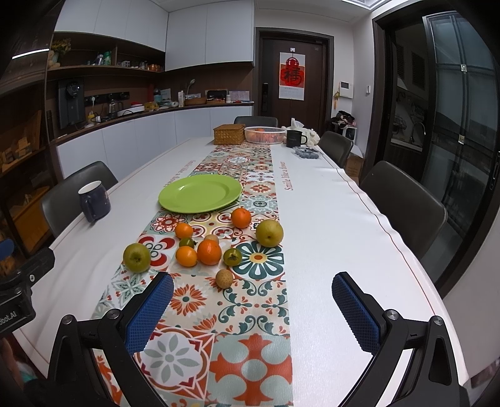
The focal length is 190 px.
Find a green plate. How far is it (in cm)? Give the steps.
Position in the image: (197, 194)
Opposite edges: (158, 200), (241, 186)
Span in the image = sqrt((241 - 158)^2 + (200 - 186)^2) = 84 px
True span: about 21.7 cm
Depth = focal length * true span / span in the image = 190 * 21.7 / 84 = 49.1 cm
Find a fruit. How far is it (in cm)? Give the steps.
Position in the image: (269, 231)
Opposite edges: (255, 233), (283, 233)
Span in the image = 283 - 255 = 28 px
True span: about 4.7 cm
Depth = focal length * true span / span in the image = 190 * 4.7 / 28 = 31.9 cm
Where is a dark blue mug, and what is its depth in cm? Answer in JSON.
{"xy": [94, 199], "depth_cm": 36.8}
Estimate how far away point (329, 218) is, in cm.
41.9
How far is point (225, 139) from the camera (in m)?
1.01
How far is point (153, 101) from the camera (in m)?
1.93
